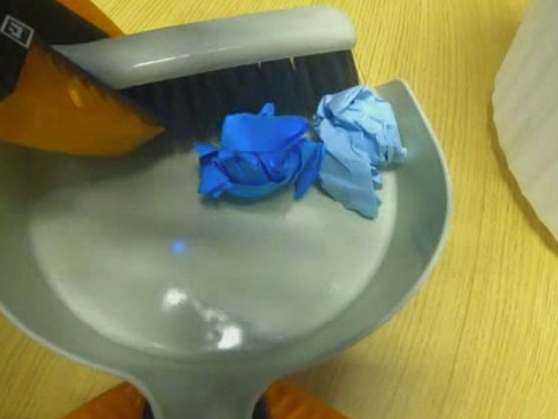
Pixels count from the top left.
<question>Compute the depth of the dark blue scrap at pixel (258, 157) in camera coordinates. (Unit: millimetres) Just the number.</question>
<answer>176</answer>
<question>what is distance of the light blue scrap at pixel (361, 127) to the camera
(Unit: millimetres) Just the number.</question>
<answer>185</answer>
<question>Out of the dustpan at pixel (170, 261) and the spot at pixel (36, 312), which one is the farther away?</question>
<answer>dustpan at pixel (170, 261)</answer>
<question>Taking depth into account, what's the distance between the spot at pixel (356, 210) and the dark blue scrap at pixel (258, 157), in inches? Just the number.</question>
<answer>2.0</answer>
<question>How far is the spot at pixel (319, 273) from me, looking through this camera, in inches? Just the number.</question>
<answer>6.9</answer>
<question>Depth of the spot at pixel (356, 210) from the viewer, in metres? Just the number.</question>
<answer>0.186</answer>
